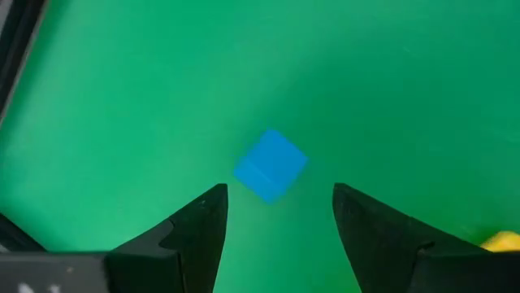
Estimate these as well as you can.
By how much, and which way, is the blue block at (268,170) off to the side of the gripper? (Unit: millimeters) Digits only. Count right as positive.
=> -7
Advance the TCP 28 millimeters along its approach direction: would it remain short of the blue block at (268,170)?
=> yes
